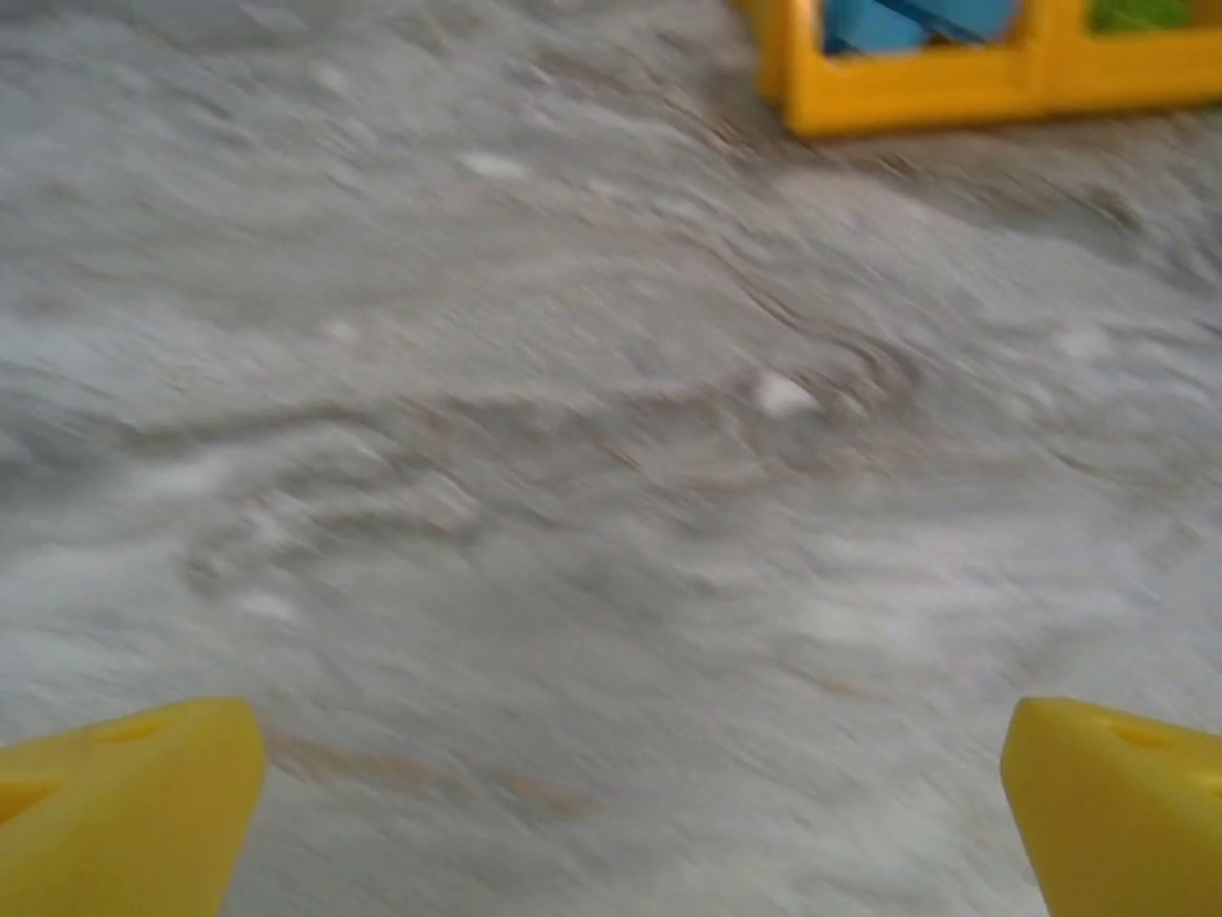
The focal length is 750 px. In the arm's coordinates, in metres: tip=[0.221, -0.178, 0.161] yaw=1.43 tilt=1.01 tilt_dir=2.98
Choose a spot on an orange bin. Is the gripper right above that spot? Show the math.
Orange bin: pixel (1054, 67)
Going straight down, the gripper lands at: (616, 847)
Offset right in the picture ≈ 0.196 m
Offset up in the picture ≈ 0.309 m
Picture right, in the arm's axes = (cos(yaw), sin(yaw)) = (cos(1.43), sin(1.43)) = (0.140, 0.990)
Picture up, in the arm's axes = (-sin(yaw), cos(yaw)) = (-0.990, 0.140)
Move = offset right * picture right + offset up * picture up = 0.196 * (0.140, 0.990) + 0.309 * (-0.990, 0.140) = (-0.278, 0.237) m
Goal = tip + move = (0.221, -0.178) + (-0.278, 0.237) = (-0.057, 0.059) m
Distance to move = sqrt((-0.278)^2 + 0.237^2) = 0.365 m
Lined up (within 0.02 m)? 0.365 >= 0.02, so no
